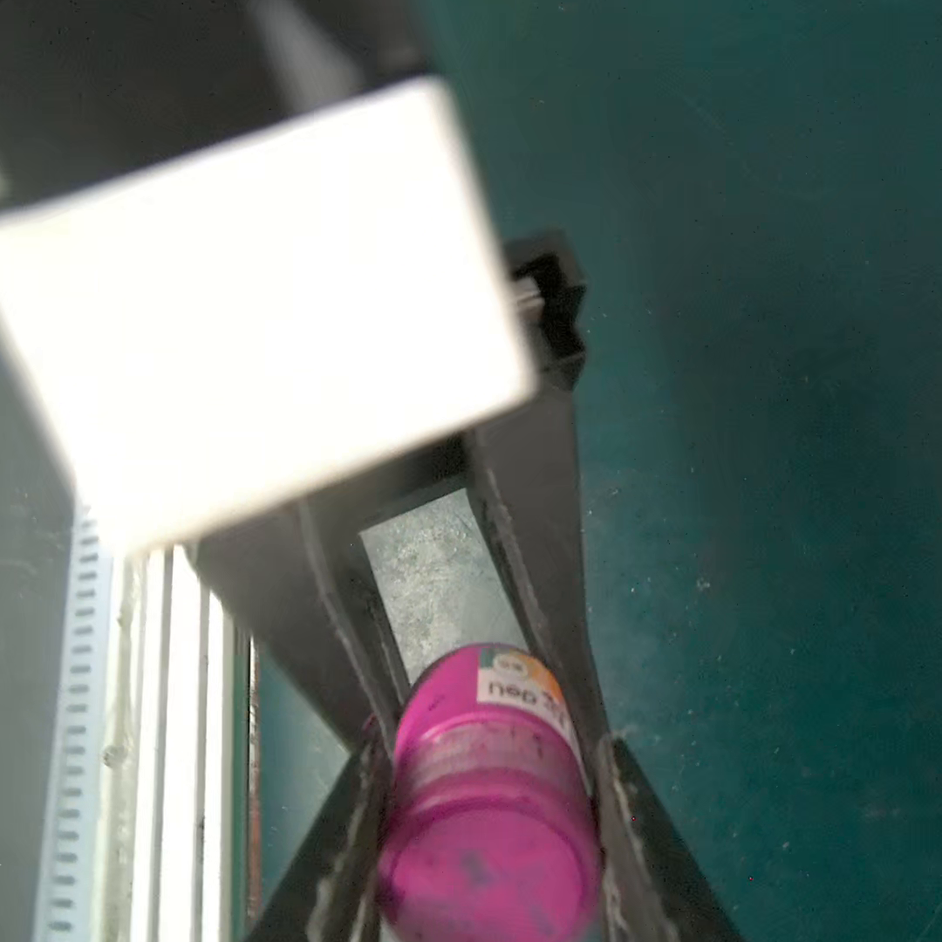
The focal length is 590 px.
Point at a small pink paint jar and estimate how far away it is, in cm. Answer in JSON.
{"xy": [487, 850], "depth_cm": 8.0}
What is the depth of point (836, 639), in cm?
25.8
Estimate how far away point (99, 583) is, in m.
0.396
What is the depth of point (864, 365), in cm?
28.0
